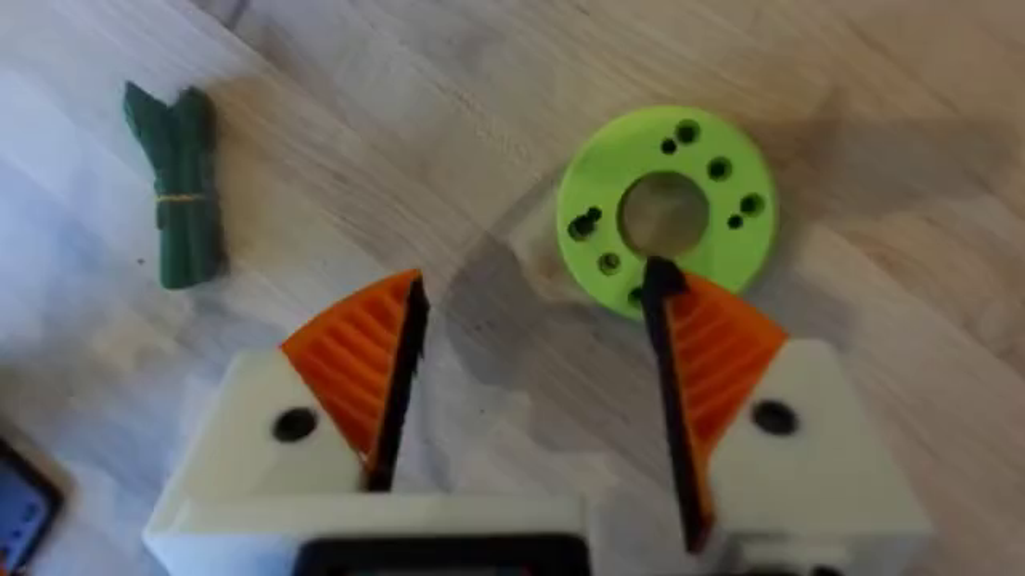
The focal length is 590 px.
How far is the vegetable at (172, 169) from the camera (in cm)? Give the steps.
Physical size ≈ 8.8 cm
Edge pixels: (169, 105), (180, 289)
Size in pixels = √((180 - 169)² + (289 - 105)²) = 184 px
Depth = focal length · physical size / size in pixels = 590 · 8.8 / 184 = 28.2 cm
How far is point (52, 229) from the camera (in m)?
0.32
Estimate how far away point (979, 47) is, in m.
0.23
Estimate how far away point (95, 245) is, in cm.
31.9
